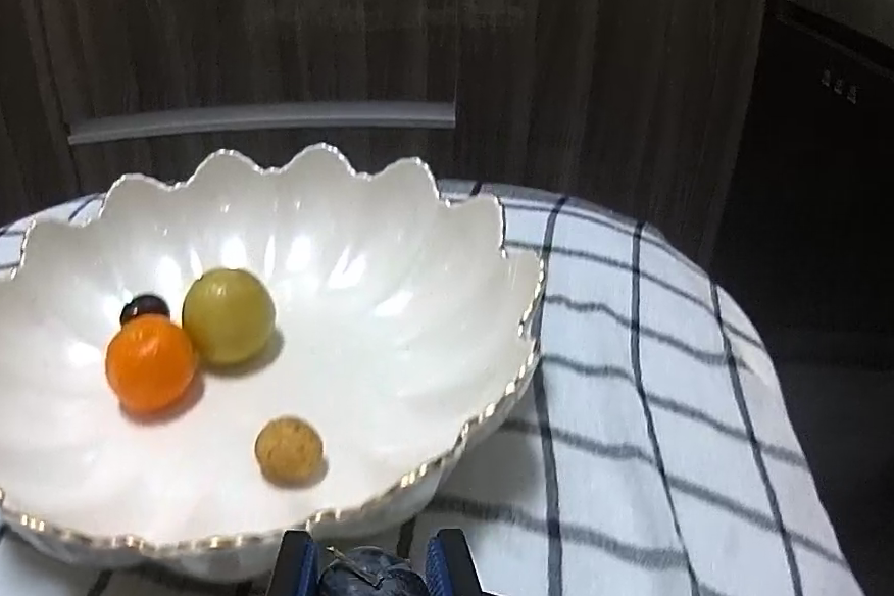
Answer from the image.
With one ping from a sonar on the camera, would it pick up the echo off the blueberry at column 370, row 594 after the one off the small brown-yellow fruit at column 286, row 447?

No

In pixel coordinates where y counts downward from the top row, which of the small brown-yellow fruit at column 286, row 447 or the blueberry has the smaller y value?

The small brown-yellow fruit

